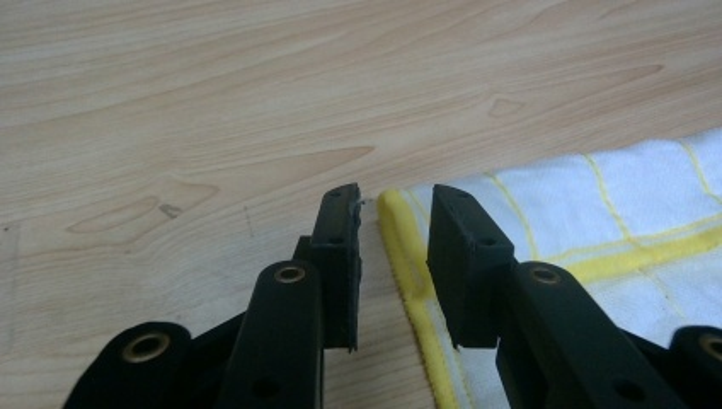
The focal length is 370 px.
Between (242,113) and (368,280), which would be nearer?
(368,280)

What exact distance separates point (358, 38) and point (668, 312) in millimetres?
196

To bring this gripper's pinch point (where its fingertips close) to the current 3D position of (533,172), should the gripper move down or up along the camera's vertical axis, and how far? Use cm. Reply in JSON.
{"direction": "up", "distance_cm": 2.2}

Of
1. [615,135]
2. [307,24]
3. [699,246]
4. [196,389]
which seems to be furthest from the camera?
[307,24]

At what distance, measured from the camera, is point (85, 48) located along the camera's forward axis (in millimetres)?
203

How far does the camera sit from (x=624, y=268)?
0.493ft

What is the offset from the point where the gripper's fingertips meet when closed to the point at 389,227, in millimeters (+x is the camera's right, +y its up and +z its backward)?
(2, -2, -35)

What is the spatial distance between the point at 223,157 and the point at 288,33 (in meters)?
0.09

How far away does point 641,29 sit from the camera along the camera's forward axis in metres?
0.22

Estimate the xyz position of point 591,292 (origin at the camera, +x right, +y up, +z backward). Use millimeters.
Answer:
(91, -35, -146)

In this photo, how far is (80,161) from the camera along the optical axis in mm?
168

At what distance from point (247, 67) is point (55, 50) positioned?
0.11 meters

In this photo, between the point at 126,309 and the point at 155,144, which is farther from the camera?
the point at 155,144

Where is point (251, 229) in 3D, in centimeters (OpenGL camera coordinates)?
(-4.6, -1.0, -15.4)

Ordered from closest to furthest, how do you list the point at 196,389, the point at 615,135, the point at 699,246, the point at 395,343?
the point at 196,389
the point at 395,343
the point at 699,246
the point at 615,135

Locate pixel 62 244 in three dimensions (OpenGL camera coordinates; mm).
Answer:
(-122, -16, -149)

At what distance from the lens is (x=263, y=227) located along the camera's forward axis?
0.508 ft

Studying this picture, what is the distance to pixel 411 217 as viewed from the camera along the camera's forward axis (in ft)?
0.46

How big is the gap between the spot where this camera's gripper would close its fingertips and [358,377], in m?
0.06

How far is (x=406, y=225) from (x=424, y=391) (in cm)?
5.8

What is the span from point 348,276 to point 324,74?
0.476ft

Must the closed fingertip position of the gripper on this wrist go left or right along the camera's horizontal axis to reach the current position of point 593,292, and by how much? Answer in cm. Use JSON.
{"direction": "right", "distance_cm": 8.2}

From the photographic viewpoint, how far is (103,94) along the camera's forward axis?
187 mm

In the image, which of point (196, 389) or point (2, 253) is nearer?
point (196, 389)

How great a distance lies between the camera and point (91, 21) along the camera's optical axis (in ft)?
0.70

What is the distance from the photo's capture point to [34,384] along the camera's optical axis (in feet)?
0.41

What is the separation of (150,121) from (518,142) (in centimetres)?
18.0
